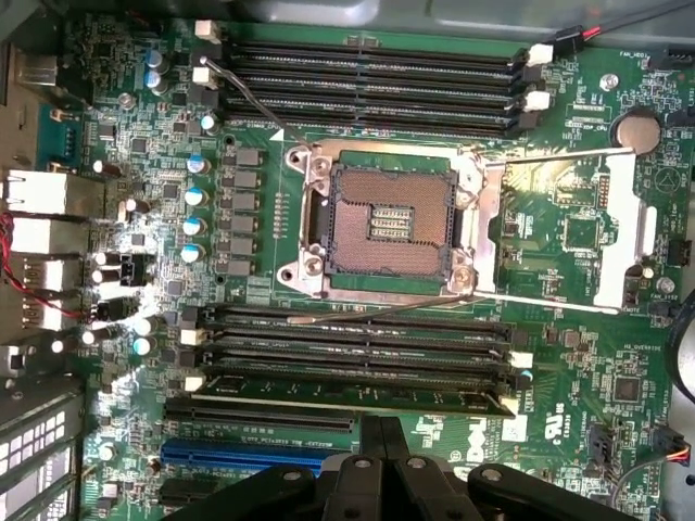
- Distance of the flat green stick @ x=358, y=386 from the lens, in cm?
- Estimated at 20.0 centimetres.
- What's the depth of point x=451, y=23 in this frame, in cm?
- 19.4 centimetres, roughly.
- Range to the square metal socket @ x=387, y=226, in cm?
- I'd say 20.4 centimetres.
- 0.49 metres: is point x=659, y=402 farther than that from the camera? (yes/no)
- No
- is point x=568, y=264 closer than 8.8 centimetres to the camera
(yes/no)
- No
